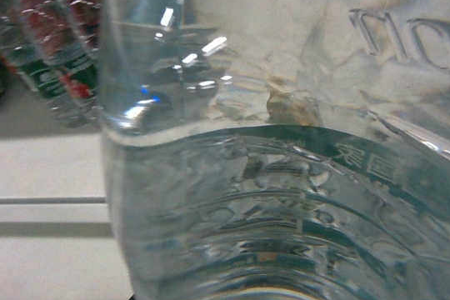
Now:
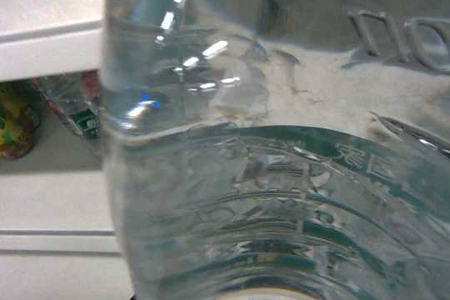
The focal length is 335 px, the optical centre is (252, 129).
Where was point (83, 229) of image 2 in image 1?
[41, 196]
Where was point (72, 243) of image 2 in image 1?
[30, 213]
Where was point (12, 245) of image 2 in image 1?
out of view
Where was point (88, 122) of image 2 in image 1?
[44, 78]
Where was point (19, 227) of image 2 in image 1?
out of view
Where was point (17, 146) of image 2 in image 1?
out of view
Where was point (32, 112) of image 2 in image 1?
out of view
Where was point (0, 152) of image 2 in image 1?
out of view
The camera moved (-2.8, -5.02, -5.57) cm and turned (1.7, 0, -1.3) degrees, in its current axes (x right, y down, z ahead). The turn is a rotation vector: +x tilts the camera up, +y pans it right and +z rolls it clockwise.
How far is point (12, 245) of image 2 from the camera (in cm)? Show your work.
In image 1: out of view, so can't triangulate
Estimated depth ≈ 49.2 cm
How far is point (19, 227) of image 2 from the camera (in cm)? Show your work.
In image 1: out of view, so can't triangulate
Estimated depth ≈ 48.7 cm
